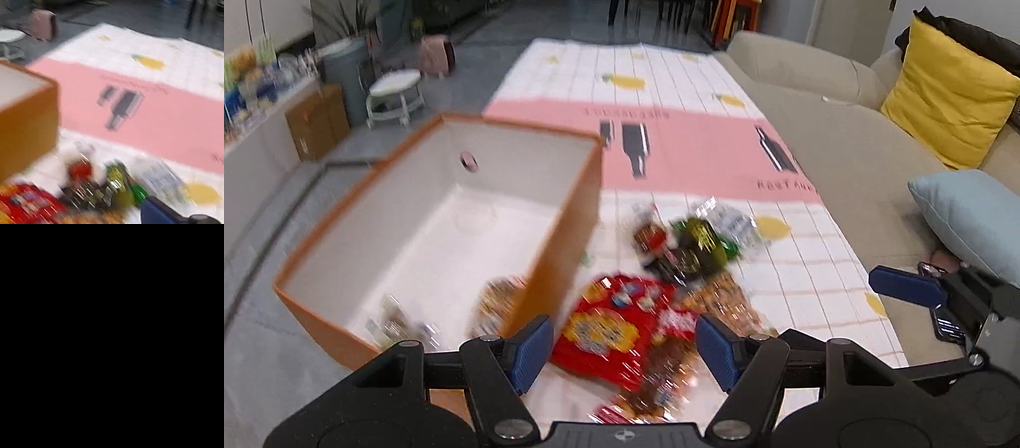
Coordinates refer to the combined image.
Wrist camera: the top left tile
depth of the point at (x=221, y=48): 281.0 cm
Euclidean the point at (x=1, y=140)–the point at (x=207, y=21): 405.1 cm
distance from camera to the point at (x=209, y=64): 92.7 cm
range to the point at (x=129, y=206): 35.6 cm
